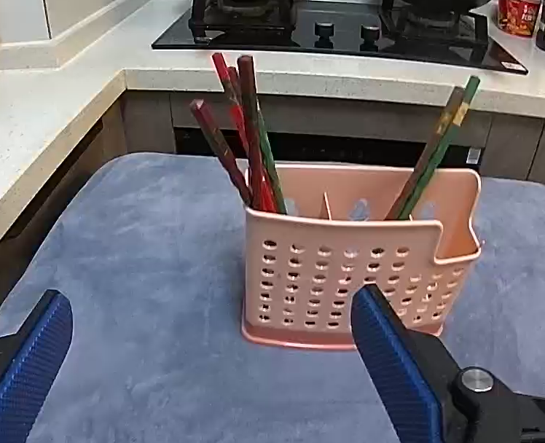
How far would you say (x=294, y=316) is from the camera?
357 mm

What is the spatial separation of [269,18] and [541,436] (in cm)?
96.5

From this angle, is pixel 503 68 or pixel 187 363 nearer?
pixel 187 363

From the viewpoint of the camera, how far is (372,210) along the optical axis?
0.360 m

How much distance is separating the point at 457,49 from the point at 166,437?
0.863m

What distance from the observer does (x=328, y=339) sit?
14.78 inches

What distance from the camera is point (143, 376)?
345mm

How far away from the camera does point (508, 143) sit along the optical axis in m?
0.765

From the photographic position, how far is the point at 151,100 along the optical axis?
759 millimetres

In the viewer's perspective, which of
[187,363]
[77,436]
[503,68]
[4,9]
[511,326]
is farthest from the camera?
[503,68]

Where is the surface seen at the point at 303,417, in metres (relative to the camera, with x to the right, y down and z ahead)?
(0.028, 0.154, 0.329)

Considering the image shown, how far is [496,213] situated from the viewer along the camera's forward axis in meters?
0.532

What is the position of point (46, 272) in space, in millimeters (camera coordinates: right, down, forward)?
(-230, 58, 421)

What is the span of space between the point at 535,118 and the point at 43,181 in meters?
0.826

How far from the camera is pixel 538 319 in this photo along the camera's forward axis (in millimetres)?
400

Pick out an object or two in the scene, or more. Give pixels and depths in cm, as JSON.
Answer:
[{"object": "pink perforated utensil caddy", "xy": [353, 266], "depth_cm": 31.6}, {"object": "blue-grey cloth", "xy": [178, 426], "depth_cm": 31.4}, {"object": "hob", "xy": [339, 33], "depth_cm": 87.5}, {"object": "speckled white counter", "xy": [4, 149], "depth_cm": 50.1}]

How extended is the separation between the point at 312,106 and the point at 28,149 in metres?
0.464

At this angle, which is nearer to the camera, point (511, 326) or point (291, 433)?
point (291, 433)
